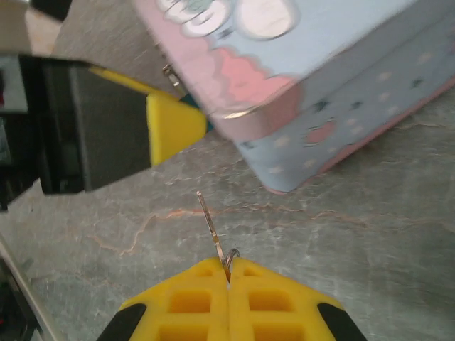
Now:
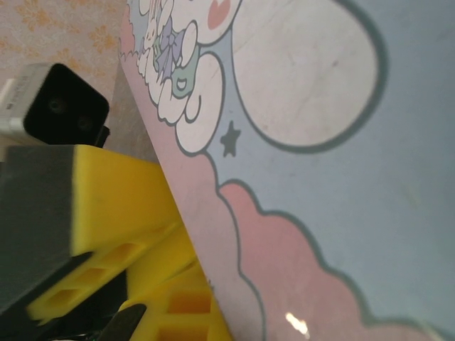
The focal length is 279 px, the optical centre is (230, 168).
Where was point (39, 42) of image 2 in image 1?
out of view
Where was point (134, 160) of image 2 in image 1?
moved
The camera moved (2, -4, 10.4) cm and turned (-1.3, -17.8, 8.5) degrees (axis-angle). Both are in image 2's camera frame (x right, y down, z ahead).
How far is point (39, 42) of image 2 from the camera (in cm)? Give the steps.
Match in image 1: out of view, so can't triangulate
Estimated depth ≈ 54.4 cm
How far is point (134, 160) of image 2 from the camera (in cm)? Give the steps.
Match in image 1: it moved, so can't triangulate
Estimated depth ≈ 9.3 cm
